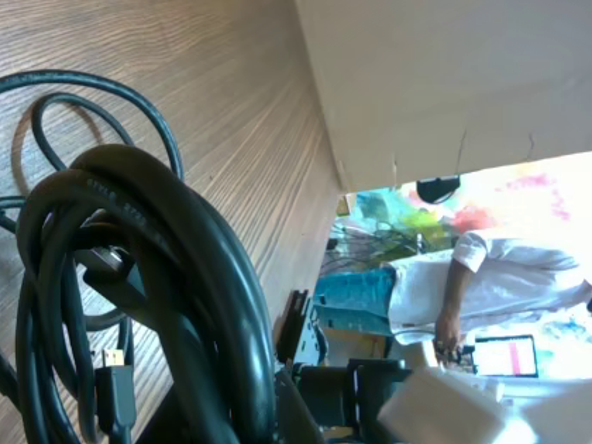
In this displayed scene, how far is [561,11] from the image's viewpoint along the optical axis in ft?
2.446

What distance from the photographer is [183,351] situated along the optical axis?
71 mm

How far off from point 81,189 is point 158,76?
0.323m

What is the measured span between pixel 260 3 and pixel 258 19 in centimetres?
3.0

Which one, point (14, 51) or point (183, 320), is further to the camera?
point (14, 51)

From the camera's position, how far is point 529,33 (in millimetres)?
766

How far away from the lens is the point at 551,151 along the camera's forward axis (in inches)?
33.83

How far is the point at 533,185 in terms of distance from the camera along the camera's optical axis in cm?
221.2

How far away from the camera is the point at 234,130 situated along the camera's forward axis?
0.504m

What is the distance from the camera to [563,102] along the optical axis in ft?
2.668

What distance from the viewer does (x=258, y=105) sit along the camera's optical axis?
58.1cm

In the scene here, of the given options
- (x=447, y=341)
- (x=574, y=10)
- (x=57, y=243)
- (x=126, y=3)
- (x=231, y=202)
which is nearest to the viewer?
(x=57, y=243)

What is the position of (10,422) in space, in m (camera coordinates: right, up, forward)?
(-0.144, -0.102, 0.212)

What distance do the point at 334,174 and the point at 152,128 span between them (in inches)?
23.70

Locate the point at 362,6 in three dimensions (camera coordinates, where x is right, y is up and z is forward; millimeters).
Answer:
(109, 360, 782)

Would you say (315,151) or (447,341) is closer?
(315,151)

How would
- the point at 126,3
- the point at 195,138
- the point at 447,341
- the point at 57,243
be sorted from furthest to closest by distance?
the point at 447,341 > the point at 195,138 > the point at 126,3 > the point at 57,243

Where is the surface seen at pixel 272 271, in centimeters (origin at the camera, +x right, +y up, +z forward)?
(-3.1, -6.1, 56.8)

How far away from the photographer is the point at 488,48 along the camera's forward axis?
0.787 metres

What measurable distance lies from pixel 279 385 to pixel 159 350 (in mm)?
283

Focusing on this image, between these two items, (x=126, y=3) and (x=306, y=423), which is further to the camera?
(x=126, y=3)

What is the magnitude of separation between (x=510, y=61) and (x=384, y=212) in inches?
67.57

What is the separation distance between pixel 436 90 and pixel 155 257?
83.7cm
